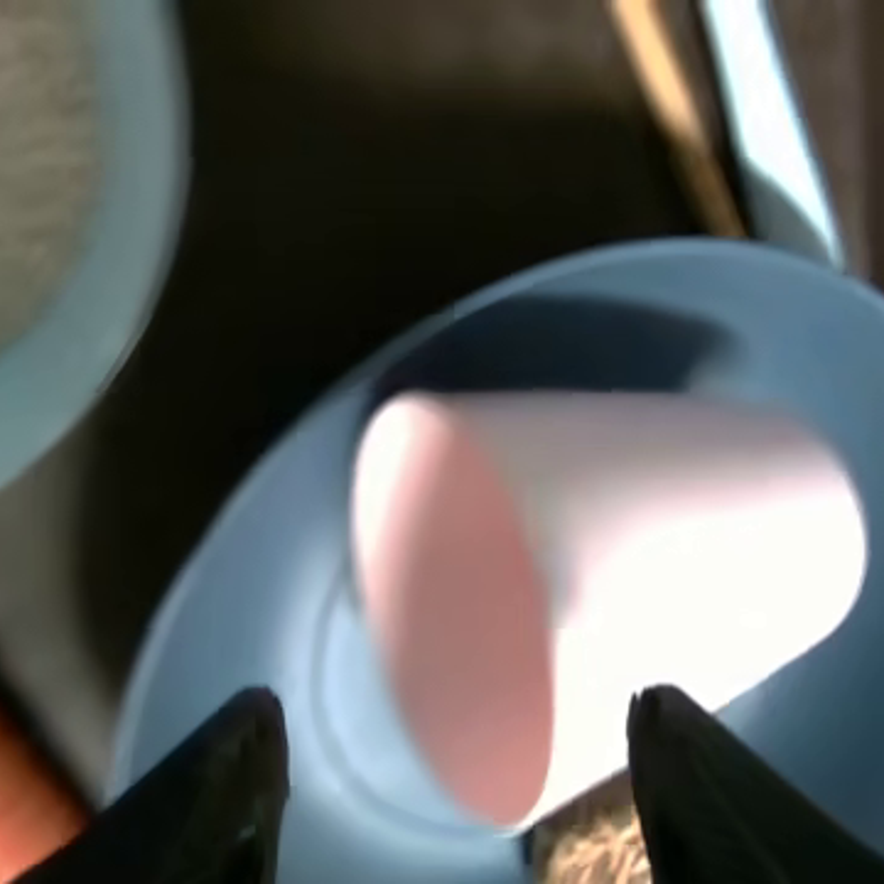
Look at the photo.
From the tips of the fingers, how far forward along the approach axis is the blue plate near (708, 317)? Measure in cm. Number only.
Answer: 9
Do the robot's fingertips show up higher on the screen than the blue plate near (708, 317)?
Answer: No
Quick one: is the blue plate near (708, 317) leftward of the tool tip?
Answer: No
